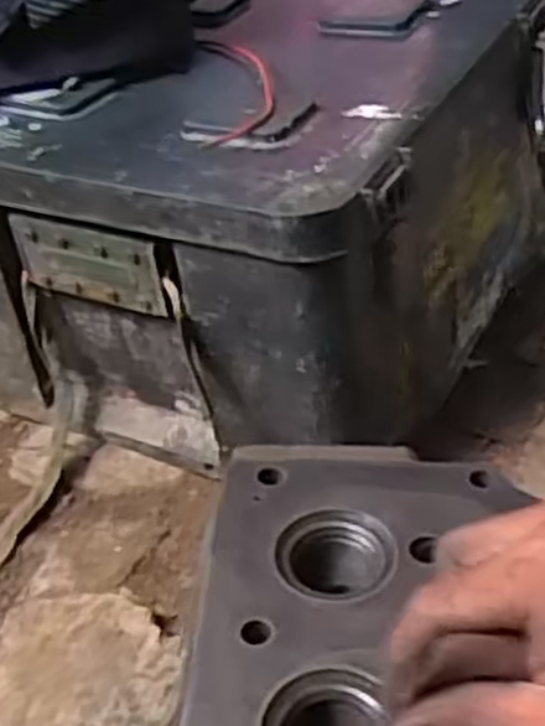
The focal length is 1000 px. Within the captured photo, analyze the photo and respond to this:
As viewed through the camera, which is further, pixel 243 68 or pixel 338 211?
pixel 243 68

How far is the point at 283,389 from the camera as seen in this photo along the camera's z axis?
0.588m

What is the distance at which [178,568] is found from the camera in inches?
24.52

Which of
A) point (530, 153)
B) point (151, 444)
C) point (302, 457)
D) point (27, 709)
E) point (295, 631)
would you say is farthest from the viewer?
point (530, 153)

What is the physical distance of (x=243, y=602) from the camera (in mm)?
404

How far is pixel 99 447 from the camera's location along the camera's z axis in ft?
2.370

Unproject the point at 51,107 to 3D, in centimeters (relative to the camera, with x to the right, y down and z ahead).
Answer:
(-14.3, -16.5, 64.0)

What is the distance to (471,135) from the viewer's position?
0.651m

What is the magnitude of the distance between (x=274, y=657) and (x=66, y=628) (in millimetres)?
229

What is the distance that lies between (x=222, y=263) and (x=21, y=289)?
0.182 meters

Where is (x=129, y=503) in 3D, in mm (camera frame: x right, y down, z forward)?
(-96, 94, 681)

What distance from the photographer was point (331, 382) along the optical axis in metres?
0.575

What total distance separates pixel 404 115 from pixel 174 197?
14.7 cm

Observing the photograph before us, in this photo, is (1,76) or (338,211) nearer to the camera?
(338,211)

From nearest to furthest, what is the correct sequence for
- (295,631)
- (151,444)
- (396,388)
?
1. (295,631)
2. (396,388)
3. (151,444)

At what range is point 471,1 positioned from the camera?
0.714m

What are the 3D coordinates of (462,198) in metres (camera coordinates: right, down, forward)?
(0.130, -0.112, 0.669)

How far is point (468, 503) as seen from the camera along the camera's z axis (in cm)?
44.8

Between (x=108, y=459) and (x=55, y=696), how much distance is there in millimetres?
208

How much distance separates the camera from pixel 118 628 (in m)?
0.564

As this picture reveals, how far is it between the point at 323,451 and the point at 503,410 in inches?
10.59

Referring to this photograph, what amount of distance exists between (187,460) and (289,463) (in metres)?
0.232
